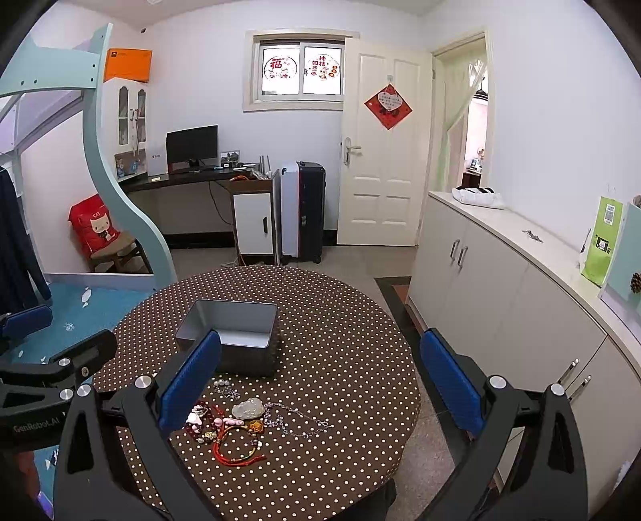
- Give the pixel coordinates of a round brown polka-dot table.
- column 341, row 360
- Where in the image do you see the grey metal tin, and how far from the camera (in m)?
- column 232, row 334, 0.40m
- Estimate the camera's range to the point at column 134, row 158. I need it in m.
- 1.63m
